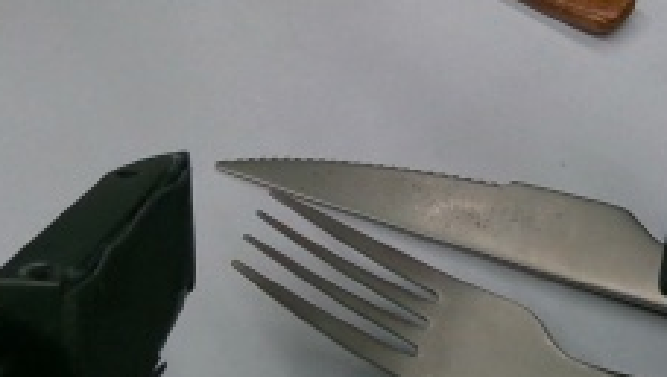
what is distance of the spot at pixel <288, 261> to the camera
Around 0.142 meters.

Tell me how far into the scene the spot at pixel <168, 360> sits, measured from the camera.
Around 0.136 meters.

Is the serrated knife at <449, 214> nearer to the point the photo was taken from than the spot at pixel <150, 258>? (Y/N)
N.

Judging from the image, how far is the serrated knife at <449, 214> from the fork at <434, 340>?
Around 0.029 meters.

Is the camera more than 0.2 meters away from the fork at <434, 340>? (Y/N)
N.

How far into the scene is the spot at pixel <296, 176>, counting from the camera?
Around 0.154 meters.

